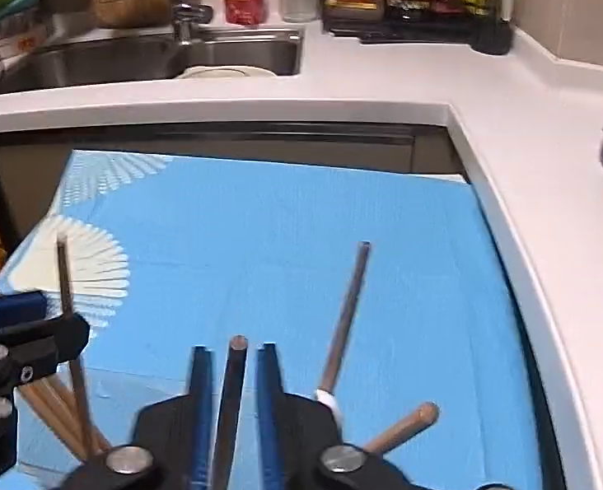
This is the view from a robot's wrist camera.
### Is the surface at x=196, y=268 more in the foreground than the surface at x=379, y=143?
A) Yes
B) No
A

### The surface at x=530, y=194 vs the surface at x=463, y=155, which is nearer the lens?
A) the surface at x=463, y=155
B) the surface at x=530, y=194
B

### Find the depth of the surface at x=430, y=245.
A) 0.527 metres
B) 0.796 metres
A

